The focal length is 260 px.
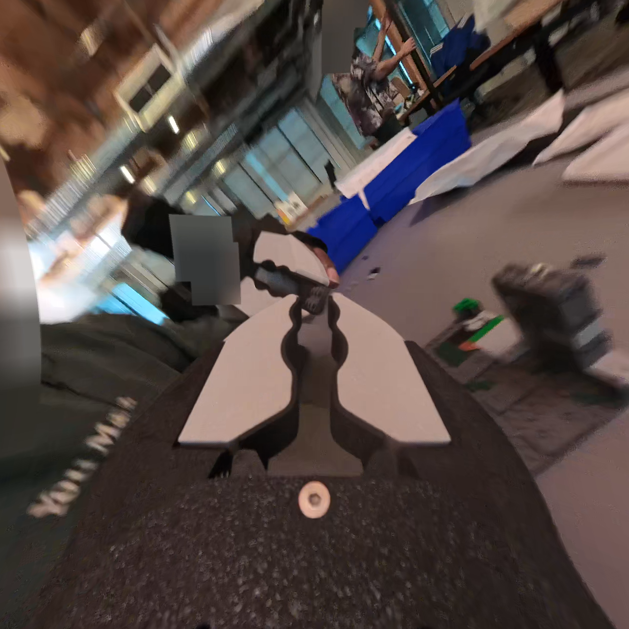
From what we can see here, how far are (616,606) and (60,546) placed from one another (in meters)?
0.281

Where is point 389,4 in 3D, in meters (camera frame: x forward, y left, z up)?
(1.999, -0.567, 2.346)

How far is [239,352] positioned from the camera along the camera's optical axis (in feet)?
0.296

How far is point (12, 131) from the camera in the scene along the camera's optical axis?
280.6 centimetres

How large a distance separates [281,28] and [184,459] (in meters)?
6.271

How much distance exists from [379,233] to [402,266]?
24.1cm

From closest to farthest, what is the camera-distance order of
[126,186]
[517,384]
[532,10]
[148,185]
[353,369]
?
[353,369] < [517,384] < [532,10] < [126,186] < [148,185]

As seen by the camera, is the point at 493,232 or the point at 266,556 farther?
the point at 493,232

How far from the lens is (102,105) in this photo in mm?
3396

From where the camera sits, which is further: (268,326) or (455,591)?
(268,326)

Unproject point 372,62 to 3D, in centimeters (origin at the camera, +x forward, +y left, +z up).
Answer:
(249.1, -54.9, 238.0)

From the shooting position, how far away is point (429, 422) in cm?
6.8

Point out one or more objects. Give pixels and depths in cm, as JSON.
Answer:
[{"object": "build", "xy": [544, 306], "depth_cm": 13.7}, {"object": "plate", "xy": [316, 299], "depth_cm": 15.0}]

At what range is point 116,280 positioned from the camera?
498.9 cm

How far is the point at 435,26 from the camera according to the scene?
15.414ft

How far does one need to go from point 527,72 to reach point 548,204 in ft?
17.759

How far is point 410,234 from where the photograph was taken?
0.493 metres

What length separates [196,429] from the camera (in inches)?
2.59
